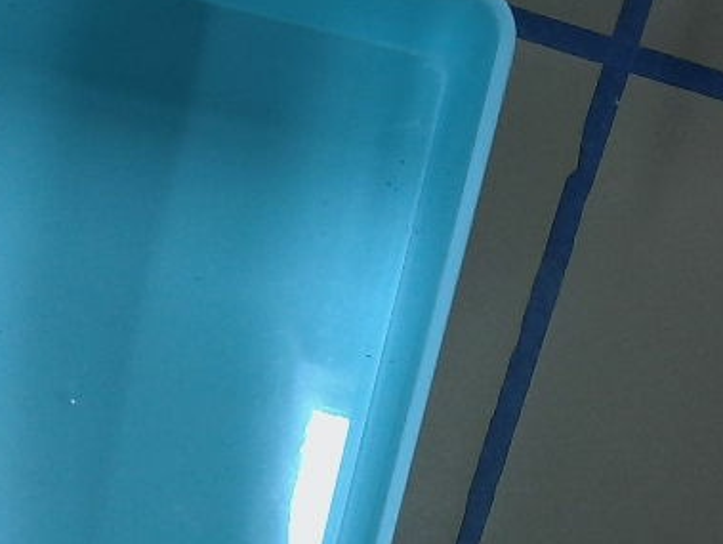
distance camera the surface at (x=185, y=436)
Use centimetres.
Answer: roughly 34.2cm
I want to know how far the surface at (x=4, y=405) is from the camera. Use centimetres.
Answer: roughly 34.4cm
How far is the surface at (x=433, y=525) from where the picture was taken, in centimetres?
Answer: roughly 34.6cm
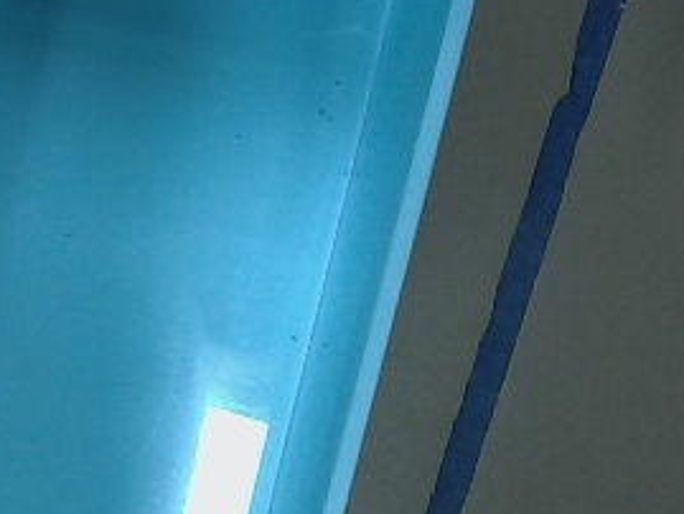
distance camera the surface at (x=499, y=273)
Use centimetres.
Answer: roughly 34.0cm
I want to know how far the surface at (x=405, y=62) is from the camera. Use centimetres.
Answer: roughly 31.7cm
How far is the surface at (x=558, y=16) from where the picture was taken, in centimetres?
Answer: roughly 32.9cm
